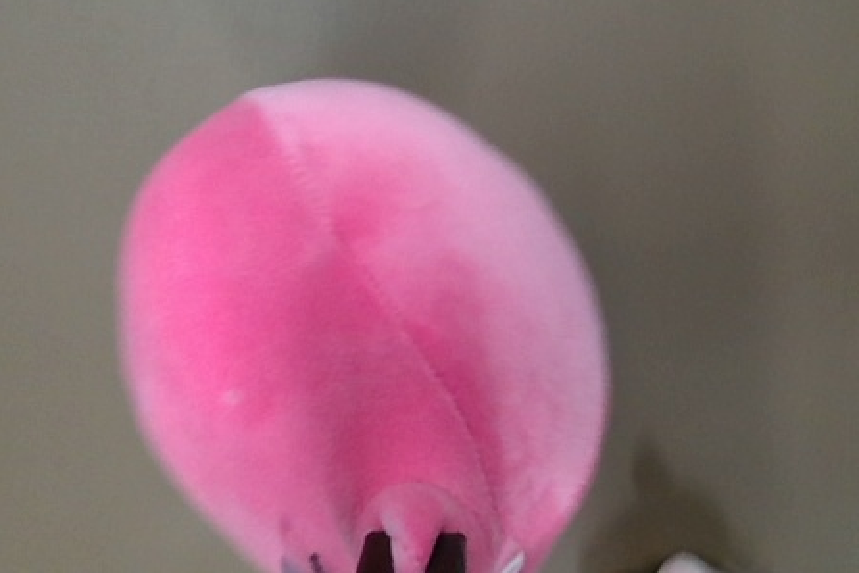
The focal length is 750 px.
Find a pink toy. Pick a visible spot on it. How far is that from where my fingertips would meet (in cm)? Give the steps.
Where the fingertips would meet: pixel (415, 572), depth: about 16.4 cm
Pink toy: pixel (364, 341), depth: about 20.2 cm
Ahead = object depth - fingertip depth = 20.2 - 16.4 = 3.8 cm
Right of the fingertips: about -1.6 cm
Down from the fingertips: about -4.9 cm
Distance = sqrt(ahead^2 + right^2 + down^2) = sqrt(3.8^2 + (-1.6)^2 + (-4.9)^2) = 6.4 cm
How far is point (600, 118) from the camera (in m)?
0.46
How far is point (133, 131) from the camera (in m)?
0.43
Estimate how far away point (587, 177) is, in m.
0.47
